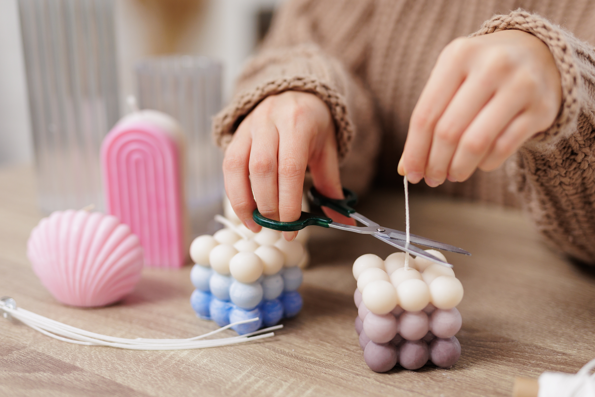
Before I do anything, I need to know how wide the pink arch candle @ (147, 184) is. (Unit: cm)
5.9 centimetres
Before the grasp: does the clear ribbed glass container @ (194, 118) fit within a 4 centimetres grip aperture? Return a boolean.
False
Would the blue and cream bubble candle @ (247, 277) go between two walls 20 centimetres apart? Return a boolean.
True
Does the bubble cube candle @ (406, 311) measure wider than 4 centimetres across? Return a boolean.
True
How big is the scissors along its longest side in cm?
13.7 centimetres
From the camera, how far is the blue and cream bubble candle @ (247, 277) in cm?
42.2 centimetres
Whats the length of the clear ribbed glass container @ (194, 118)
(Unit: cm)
16.8 centimetres
